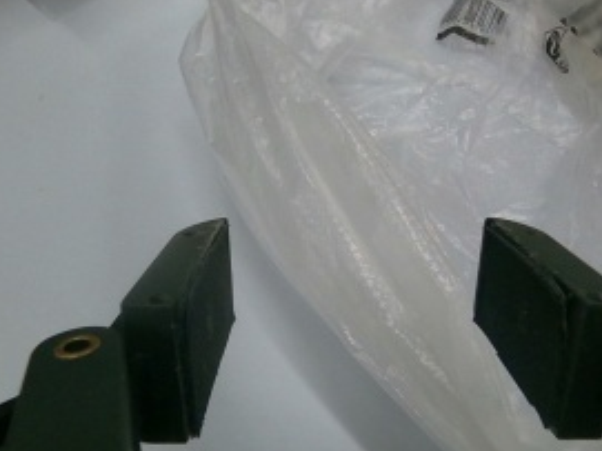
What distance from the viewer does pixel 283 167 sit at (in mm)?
140

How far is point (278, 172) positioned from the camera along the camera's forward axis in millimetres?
140

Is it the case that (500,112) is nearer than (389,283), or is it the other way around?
(389,283)

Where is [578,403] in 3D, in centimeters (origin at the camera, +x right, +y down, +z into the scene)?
(4.3, 2.8, 7.2)

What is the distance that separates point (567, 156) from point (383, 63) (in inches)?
3.91

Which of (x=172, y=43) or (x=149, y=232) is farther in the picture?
(x=172, y=43)

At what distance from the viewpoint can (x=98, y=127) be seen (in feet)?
0.854

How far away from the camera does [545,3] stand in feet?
0.727

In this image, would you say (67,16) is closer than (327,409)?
No

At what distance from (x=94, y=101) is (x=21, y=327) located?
0.134 m

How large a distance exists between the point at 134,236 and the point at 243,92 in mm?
86

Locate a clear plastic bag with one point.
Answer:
(478, 163)

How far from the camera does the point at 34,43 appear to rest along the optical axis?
1.062 ft

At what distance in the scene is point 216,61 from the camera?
0.617 feet

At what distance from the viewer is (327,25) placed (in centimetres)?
23.3

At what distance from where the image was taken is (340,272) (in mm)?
119

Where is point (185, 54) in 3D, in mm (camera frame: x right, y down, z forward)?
(-49, -73, 210)

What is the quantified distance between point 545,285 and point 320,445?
0.098 metres
